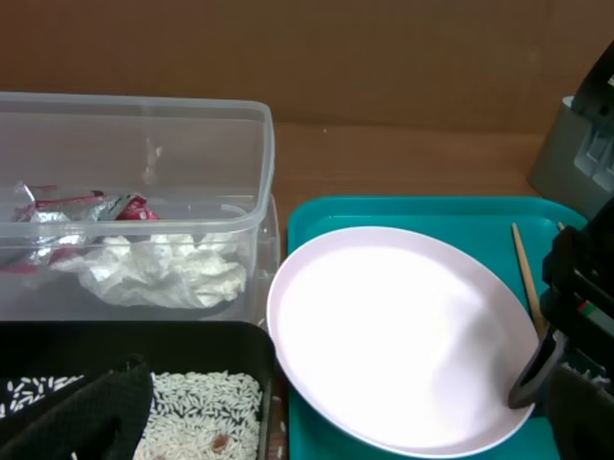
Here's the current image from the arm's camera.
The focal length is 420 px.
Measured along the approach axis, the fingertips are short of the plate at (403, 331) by 16.6 centimeters.
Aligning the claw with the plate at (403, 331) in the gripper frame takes 3.8 centimeters to the right and 12.4 centimeters down.
